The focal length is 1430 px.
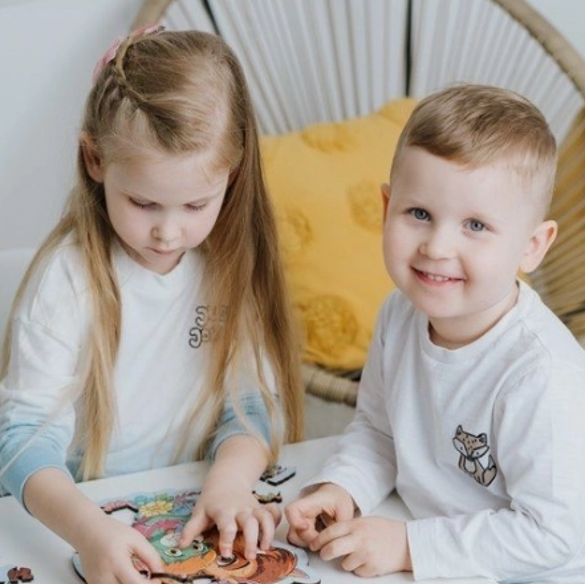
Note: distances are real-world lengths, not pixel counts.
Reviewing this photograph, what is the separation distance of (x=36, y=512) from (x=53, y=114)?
1.18m

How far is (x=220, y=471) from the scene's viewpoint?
4.82 feet

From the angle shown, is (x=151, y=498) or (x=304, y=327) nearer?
(x=151, y=498)

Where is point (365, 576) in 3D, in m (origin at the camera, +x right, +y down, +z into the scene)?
(0.07, 0.26, 1.29)

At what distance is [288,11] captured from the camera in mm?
2625

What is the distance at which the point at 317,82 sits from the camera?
2.67 meters

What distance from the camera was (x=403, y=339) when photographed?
1.47 meters

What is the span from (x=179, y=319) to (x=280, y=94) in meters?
1.04

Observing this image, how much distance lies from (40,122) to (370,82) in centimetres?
65

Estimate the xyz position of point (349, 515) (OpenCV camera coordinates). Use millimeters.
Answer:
(56, 220, 1408)

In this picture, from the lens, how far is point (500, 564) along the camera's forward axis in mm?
1300

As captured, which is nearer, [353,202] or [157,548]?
[157,548]

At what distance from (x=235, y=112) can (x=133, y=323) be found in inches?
11.0

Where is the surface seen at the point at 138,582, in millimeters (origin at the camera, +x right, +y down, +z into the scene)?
(-135, 254, 1243)

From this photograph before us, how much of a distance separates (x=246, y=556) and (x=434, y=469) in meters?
0.22

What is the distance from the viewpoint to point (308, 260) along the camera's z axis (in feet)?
7.68

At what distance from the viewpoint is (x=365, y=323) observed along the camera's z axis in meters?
2.31

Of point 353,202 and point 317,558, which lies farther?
point 353,202

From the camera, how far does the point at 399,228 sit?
132 cm

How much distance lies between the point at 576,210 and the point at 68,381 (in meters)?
1.34

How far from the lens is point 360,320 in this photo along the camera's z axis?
2304 mm
